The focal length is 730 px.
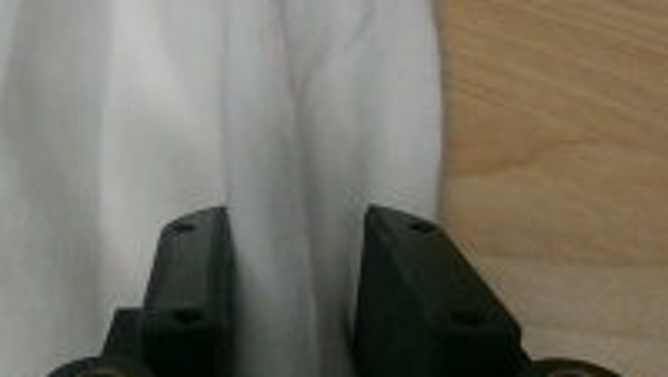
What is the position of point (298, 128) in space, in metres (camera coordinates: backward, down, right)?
(-0.130, -0.010, -0.007)

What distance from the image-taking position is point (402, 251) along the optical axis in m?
0.091

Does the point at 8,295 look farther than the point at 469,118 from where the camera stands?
No

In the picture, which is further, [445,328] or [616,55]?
[616,55]

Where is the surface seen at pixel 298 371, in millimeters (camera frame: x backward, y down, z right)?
(-91, 23, -5)

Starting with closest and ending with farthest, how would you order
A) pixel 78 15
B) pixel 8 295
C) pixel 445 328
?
pixel 445 328 < pixel 8 295 < pixel 78 15

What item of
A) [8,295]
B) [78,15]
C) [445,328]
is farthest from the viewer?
[78,15]

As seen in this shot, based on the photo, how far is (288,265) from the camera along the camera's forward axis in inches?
3.82

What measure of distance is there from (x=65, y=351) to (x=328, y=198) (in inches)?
1.94

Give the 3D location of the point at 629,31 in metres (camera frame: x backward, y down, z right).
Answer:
(-0.165, -0.032, 0.061)

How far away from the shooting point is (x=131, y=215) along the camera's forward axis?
0.403 feet

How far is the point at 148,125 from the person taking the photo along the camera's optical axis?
0.436ft

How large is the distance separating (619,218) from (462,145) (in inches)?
1.24

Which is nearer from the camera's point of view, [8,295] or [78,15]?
[8,295]

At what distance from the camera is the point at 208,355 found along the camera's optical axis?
7.4 centimetres

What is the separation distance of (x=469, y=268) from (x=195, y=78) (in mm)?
70

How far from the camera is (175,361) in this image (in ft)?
0.242

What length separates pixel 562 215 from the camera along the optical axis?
0.473 ft

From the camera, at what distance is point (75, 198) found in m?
0.123

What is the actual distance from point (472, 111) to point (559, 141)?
1.8 centimetres

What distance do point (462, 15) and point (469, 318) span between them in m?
0.099

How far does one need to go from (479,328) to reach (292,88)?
2.55 inches

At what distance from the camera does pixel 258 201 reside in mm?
102
